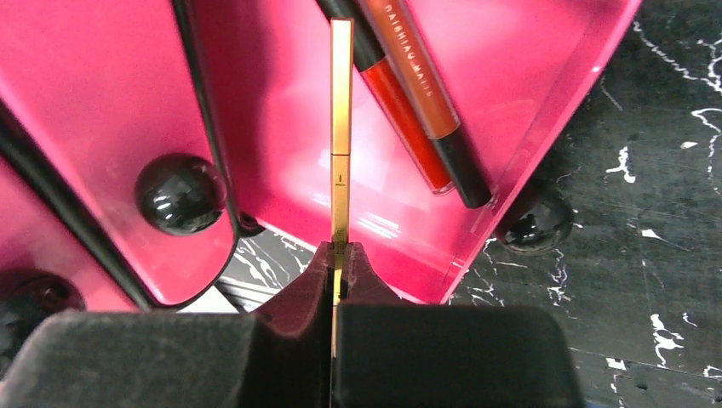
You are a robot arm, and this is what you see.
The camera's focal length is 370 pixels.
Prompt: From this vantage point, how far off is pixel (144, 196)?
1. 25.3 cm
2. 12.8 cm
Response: 2

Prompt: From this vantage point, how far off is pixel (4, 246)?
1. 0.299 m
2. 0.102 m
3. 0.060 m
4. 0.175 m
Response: 2

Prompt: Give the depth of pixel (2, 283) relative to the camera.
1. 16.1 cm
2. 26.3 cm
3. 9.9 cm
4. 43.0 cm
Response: 3

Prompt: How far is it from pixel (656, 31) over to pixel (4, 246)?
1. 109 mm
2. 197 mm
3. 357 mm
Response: 2

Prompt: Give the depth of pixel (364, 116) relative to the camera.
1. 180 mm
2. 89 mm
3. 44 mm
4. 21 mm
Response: 1

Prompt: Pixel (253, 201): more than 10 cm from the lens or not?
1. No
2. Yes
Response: 2

